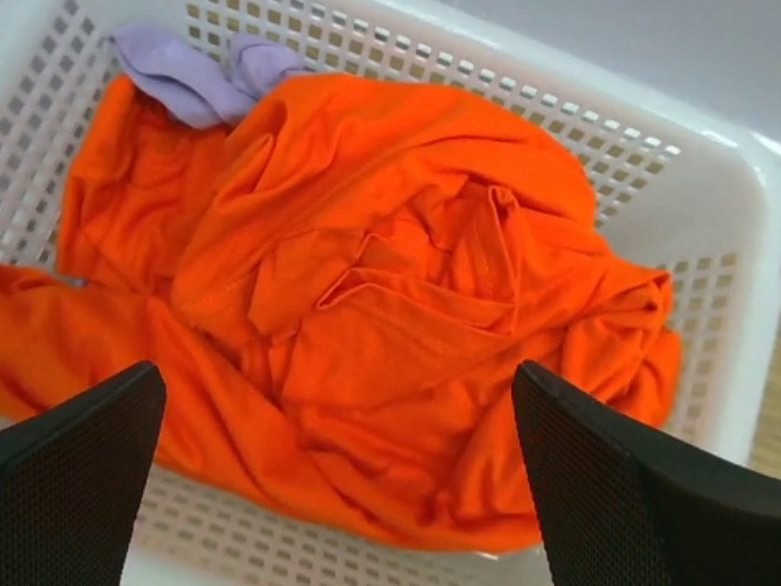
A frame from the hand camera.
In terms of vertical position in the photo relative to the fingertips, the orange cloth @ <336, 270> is further up.
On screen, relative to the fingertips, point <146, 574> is lower.
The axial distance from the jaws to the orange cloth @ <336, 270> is 0.105m.
